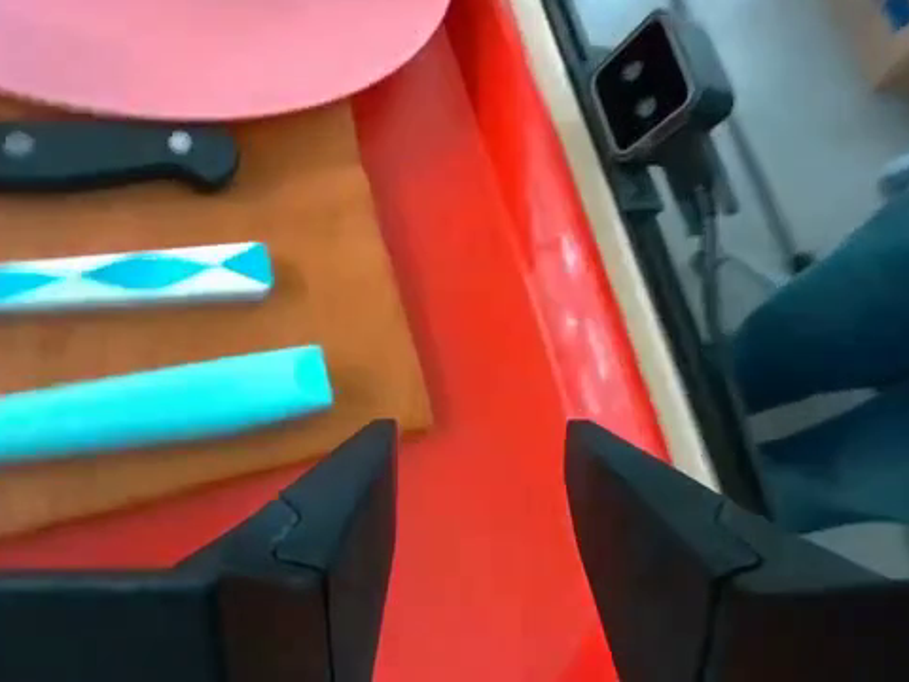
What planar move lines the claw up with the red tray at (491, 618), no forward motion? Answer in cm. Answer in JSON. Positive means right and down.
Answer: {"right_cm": 0.7, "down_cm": 8.4}
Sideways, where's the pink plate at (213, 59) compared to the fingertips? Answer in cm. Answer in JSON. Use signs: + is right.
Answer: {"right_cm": -8.1}
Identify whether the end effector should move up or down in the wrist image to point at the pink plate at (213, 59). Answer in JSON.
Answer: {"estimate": "up"}
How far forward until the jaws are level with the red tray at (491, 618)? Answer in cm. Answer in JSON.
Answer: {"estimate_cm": 4.8}
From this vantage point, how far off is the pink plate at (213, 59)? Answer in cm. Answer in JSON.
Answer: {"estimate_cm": 19.5}
